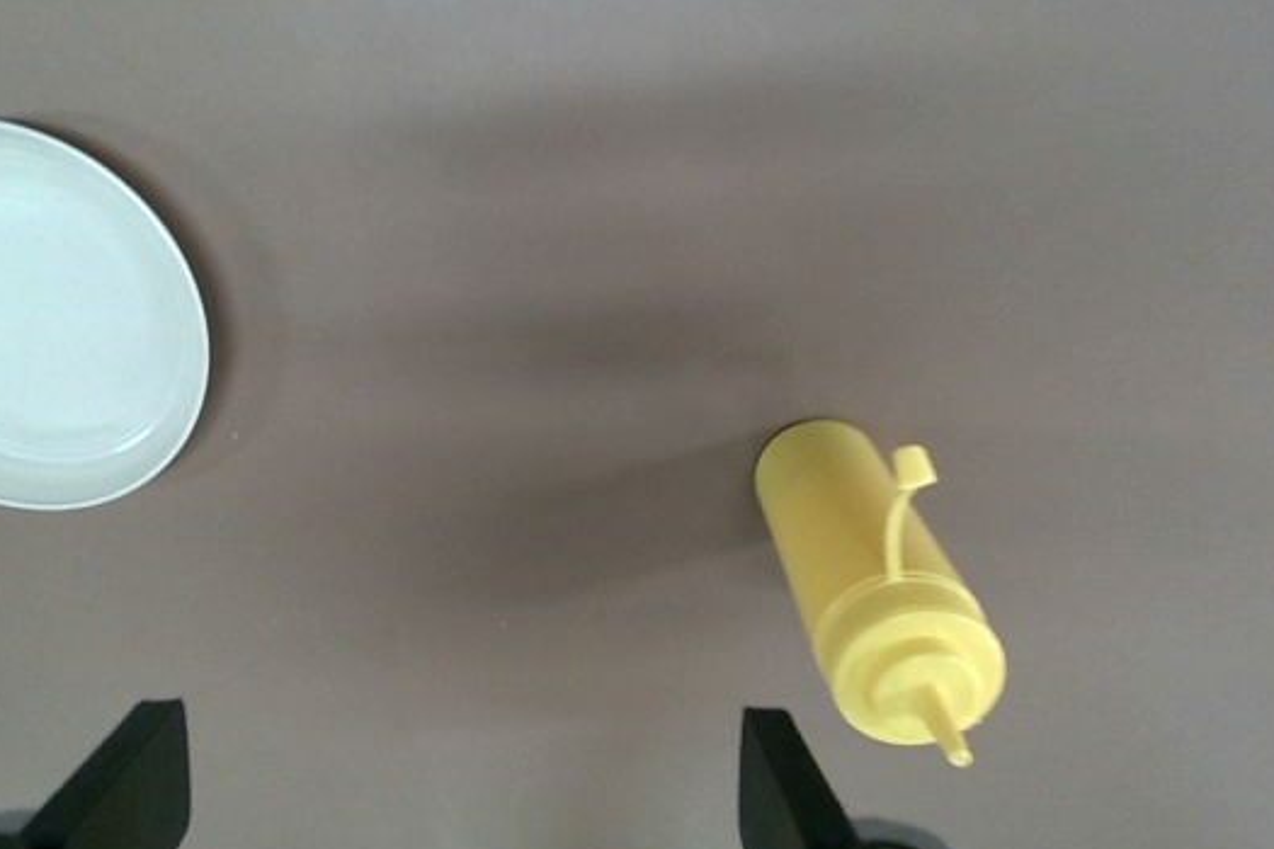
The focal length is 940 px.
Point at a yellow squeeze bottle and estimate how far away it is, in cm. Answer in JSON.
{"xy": [874, 588], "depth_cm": 34.6}
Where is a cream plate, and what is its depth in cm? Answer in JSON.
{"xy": [3, 314], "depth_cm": 46.8}
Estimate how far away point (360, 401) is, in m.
0.484
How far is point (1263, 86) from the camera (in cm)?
41.2
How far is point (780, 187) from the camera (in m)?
0.436
